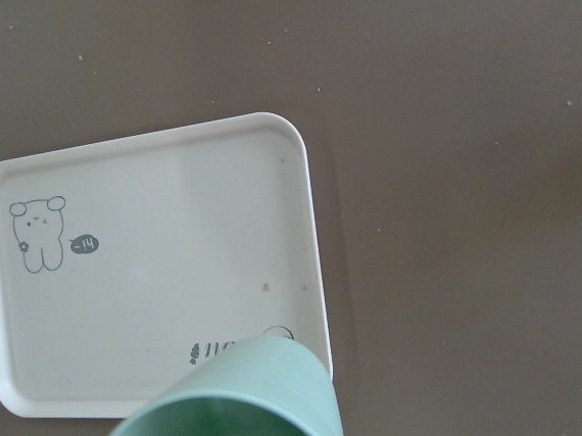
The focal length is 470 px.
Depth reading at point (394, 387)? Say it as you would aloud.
Three hundred thirty-three millimetres.
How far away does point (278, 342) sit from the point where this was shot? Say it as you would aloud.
Two hundred ten millimetres.
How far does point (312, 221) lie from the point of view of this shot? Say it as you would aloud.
Three hundred forty-five millimetres.
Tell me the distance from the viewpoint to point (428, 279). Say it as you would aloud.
Three hundred twenty-four millimetres.
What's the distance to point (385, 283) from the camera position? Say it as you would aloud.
Three hundred thirty-three millimetres.
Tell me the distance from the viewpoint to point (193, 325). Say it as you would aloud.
Three hundred seventy-five millimetres.
